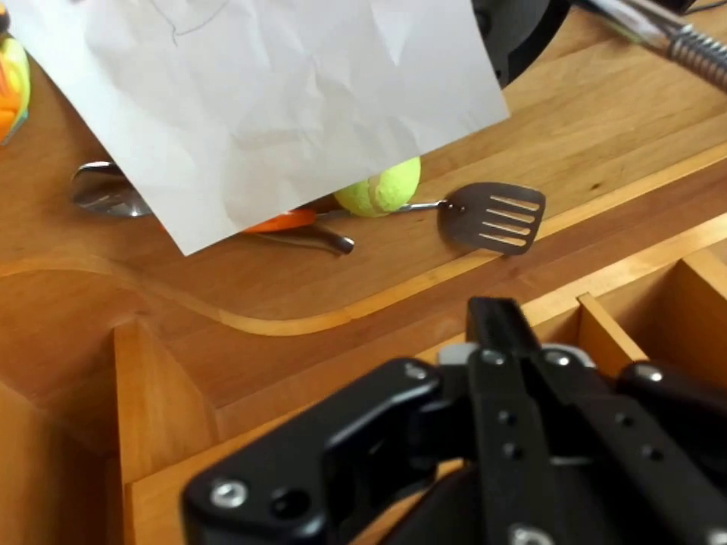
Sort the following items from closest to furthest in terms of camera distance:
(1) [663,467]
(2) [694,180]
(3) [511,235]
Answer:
(1) [663,467] → (3) [511,235] → (2) [694,180]

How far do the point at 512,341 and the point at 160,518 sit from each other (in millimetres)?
88

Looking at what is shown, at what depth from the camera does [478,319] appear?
150 millimetres

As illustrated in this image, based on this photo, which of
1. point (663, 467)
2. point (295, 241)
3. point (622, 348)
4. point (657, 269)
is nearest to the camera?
point (663, 467)

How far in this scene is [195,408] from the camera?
0.45 metres

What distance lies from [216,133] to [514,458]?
0.833 ft

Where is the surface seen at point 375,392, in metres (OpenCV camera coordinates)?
(0.002, 0.024, 0.112)

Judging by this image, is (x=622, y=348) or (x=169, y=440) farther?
(x=169, y=440)

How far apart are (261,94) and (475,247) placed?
0.27m

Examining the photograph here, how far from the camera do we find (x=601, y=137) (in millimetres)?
471

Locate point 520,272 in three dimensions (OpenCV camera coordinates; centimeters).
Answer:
(15.0, 0.0, 52.5)

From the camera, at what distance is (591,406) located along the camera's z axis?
0.10 m

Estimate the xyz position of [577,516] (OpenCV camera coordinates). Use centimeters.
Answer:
(3.2, 3.6, 8.1)

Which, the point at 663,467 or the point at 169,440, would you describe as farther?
the point at 169,440

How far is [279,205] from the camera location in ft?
0.98

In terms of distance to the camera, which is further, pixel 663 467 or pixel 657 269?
pixel 657 269

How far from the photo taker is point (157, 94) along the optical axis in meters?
0.29

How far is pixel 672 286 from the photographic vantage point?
0.35m

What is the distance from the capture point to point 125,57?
28.9cm

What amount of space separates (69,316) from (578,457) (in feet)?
1.23

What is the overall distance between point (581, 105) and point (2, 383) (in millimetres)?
478

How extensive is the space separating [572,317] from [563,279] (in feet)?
0.62

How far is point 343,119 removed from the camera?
0.881 ft
